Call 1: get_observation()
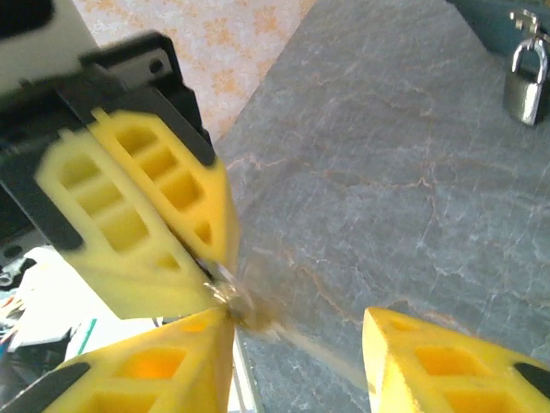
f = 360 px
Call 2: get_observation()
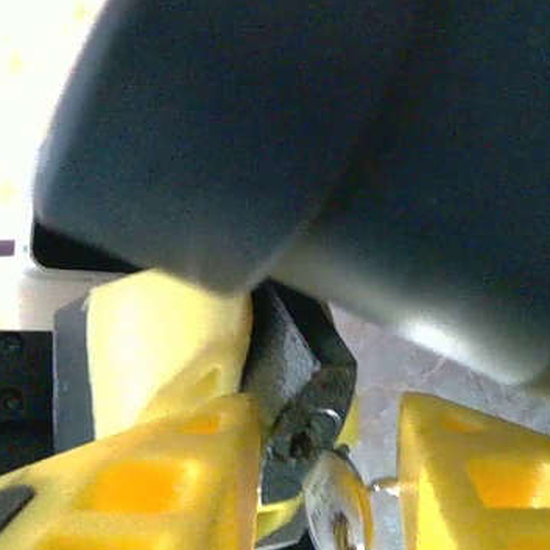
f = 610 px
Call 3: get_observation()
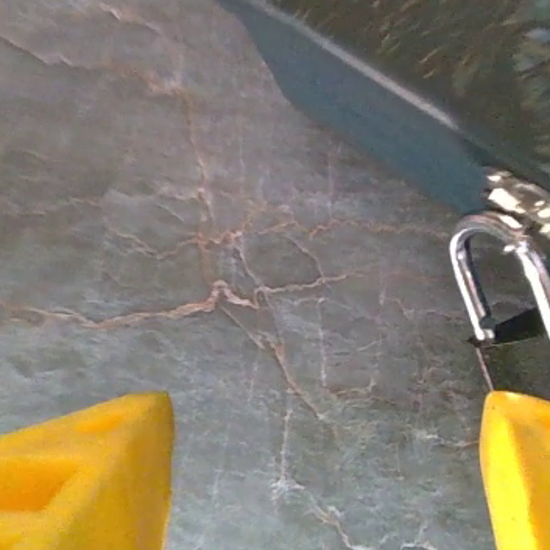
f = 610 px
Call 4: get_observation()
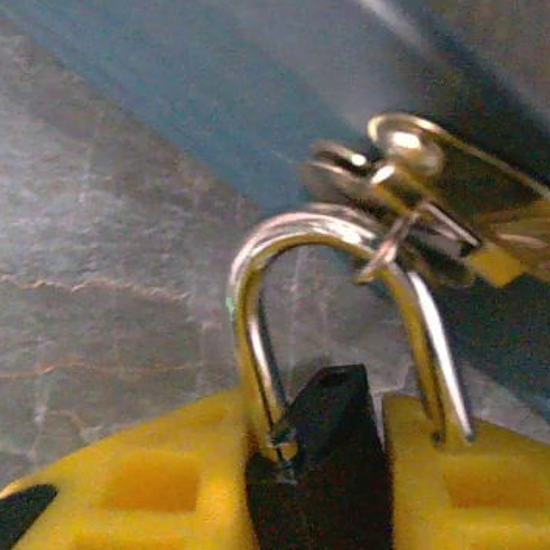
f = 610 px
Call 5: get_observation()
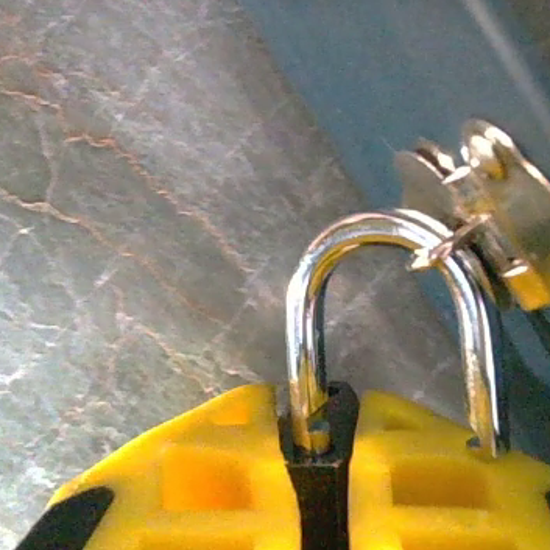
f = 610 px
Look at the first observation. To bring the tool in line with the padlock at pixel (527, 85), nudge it right.
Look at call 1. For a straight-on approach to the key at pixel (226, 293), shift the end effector 1.9 centimetres to the left and 0.7 centimetres up.
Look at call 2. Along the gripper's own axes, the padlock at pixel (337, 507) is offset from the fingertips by 0.1 centimetres to the right, 0.8 centimetres down and 0.9 centimetres back.
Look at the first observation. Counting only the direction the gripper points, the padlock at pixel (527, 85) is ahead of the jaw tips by 16.1 centimetres.
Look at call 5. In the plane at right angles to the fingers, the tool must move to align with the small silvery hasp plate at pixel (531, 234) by 1.8 centimetres to the right and 4.5 centimetres up.
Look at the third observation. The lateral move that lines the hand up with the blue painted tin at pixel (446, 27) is 1.9 centimetres to the right.
